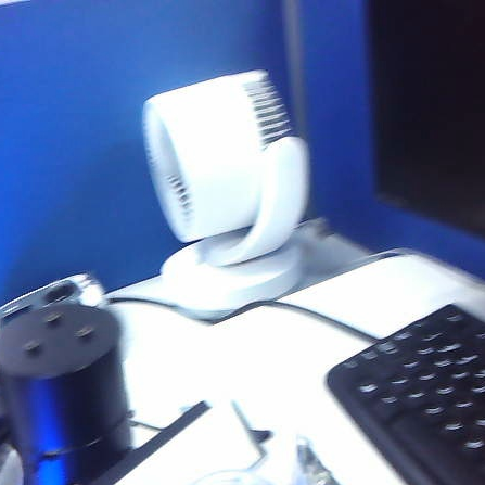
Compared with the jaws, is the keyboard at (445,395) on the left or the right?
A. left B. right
B
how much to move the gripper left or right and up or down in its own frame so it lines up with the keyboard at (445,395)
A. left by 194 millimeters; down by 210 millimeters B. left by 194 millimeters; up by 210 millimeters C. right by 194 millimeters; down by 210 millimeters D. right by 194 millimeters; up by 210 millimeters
C
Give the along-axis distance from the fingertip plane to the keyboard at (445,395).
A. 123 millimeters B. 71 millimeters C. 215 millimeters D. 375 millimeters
C
